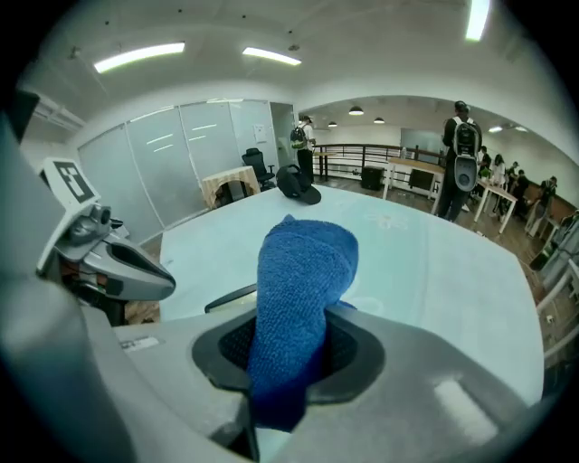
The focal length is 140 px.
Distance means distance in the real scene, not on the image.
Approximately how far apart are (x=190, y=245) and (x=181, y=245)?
0.146 feet

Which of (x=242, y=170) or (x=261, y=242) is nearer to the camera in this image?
(x=261, y=242)

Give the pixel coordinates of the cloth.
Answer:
(300, 281)

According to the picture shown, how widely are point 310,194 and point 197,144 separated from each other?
9.849 feet

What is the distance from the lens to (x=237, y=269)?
0.278 meters

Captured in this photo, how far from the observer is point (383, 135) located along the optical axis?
3.826 meters

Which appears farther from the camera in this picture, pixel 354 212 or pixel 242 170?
pixel 242 170

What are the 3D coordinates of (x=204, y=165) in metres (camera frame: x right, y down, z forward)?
(-1.800, -1.389, 2.386)

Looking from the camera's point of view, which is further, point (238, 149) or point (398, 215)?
point (238, 149)

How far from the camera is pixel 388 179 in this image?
1.927 m

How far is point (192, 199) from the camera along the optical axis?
2456mm

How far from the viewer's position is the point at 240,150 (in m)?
2.755

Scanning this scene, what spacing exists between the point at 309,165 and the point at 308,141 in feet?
1.723

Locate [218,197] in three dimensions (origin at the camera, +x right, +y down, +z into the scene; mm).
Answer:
(-1496, -719, 2547)

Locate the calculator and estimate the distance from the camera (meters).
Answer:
(231,297), 0.169 meters

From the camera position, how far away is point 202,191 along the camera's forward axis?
8.336 feet

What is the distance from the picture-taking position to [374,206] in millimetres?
460

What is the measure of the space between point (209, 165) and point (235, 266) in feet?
10.085

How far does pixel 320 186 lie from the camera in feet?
2.295
